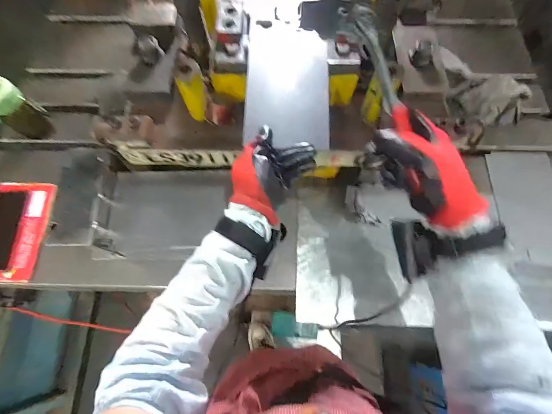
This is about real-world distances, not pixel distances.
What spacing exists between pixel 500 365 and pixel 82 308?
1526 millimetres

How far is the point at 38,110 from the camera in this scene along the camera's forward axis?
1.968ft

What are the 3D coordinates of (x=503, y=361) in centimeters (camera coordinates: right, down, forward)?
(21.5, 14.6, 27.1)

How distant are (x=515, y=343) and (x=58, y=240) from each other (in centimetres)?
59.1

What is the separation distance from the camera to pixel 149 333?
0.293 metres

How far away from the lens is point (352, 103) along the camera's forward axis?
489 mm

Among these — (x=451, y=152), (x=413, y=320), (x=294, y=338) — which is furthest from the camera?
(x=294, y=338)

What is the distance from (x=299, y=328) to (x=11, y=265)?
0.999 meters

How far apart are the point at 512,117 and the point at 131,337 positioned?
32.41 inches

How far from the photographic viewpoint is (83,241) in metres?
0.444

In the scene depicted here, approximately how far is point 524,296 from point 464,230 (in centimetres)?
41.0

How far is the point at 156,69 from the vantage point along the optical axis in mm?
520

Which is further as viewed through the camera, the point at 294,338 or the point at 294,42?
the point at 294,338

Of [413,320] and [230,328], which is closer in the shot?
[413,320]

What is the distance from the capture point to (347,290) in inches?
20.72

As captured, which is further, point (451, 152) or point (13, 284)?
point (13, 284)

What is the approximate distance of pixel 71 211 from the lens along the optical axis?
1.467ft

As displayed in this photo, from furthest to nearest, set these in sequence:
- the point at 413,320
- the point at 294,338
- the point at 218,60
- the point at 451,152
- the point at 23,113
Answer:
the point at 294,338
the point at 23,113
the point at 413,320
the point at 218,60
the point at 451,152

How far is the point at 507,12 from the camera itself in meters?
0.795

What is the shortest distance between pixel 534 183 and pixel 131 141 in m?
0.784

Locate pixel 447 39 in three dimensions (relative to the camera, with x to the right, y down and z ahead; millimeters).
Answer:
(496, -482, 826)

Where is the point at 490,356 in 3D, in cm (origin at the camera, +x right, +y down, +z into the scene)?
(20.6, 14.4, 27.5)

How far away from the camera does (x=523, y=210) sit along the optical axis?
0.572 meters
